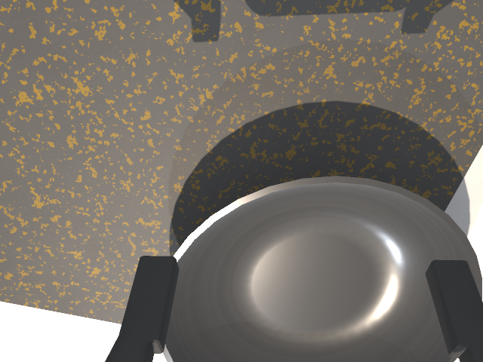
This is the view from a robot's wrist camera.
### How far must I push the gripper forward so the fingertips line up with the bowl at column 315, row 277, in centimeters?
5.3 cm

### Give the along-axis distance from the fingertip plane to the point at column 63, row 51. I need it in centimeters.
9.1 cm

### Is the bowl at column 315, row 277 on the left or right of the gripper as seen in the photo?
right

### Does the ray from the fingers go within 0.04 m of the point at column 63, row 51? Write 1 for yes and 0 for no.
0

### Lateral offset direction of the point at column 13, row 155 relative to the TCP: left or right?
left

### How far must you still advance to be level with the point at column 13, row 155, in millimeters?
73 mm

